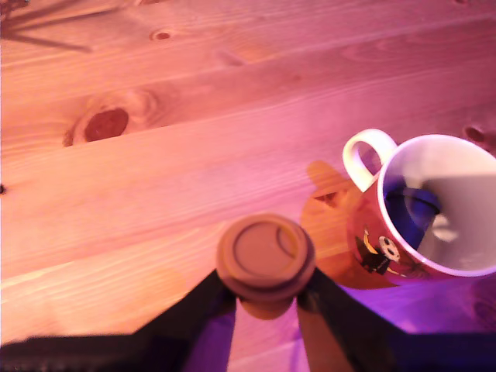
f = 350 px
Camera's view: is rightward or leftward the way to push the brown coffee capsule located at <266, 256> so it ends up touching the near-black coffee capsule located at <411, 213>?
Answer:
rightward
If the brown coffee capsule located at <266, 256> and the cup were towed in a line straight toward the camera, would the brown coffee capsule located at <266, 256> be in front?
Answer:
yes
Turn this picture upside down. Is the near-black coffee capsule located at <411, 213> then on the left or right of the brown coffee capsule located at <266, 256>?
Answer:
left
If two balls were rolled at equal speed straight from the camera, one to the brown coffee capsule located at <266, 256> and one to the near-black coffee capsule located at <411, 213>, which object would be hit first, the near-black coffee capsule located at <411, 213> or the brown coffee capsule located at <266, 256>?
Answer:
the brown coffee capsule
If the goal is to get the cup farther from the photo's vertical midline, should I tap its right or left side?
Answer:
left
